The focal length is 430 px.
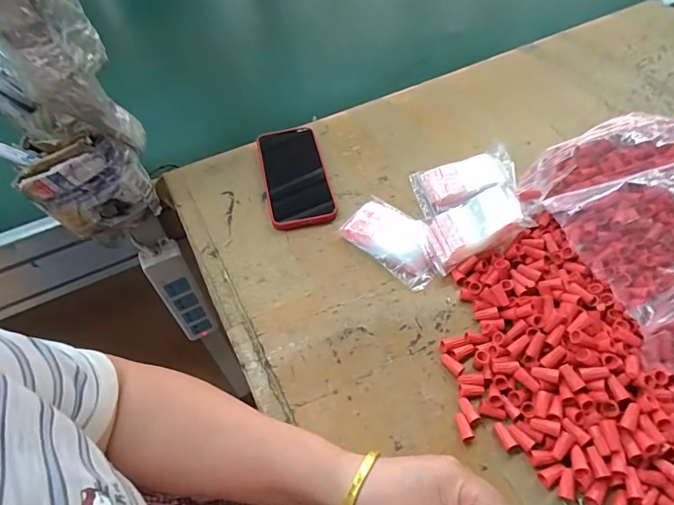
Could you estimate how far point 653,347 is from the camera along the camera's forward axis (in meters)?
0.377

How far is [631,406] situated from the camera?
1.141 ft

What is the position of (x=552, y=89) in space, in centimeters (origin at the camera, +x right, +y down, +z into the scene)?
(31.1, -23.6, 62.3)

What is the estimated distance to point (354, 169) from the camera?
57.4 centimetres

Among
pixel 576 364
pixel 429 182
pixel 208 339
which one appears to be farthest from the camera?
pixel 208 339

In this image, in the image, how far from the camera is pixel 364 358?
414mm

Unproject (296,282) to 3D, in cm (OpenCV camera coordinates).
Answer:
(-4.4, 3.3, 47.1)

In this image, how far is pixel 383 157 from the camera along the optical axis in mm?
579

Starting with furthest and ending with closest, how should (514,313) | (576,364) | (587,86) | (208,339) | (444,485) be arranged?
(208,339) > (587,86) > (514,313) > (576,364) > (444,485)

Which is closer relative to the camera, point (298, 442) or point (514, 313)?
point (298, 442)

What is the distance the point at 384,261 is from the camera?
1.555 ft

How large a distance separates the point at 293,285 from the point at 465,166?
0.848 feet

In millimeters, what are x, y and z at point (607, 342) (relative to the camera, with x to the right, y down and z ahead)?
(236, 78, 376)

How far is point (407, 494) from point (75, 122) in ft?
1.524

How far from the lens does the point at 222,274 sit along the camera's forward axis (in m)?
0.479

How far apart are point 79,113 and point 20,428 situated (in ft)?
1.117

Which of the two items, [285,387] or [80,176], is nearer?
[285,387]

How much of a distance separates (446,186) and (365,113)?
0.192 metres

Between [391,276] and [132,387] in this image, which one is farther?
[391,276]

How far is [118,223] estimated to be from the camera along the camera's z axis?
0.546 m

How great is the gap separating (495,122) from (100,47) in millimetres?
479

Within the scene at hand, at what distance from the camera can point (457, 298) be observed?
44.7cm

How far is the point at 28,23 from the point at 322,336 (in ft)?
1.270
